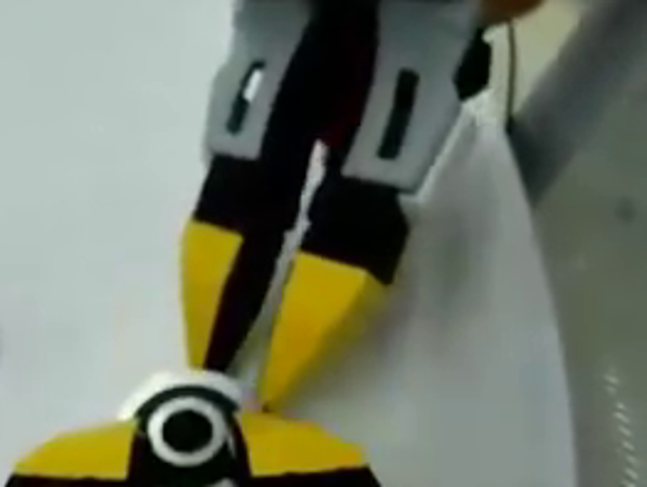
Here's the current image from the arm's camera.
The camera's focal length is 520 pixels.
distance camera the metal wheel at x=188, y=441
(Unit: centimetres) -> 12.5 cm.
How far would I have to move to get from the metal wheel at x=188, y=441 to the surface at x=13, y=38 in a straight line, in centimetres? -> 37.0 cm.
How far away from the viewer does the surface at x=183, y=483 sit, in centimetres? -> 11.5 cm.
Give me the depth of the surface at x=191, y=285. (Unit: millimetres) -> 155 mm.
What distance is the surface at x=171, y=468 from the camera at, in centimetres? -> 11.7 cm.
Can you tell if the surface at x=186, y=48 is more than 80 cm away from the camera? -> No.
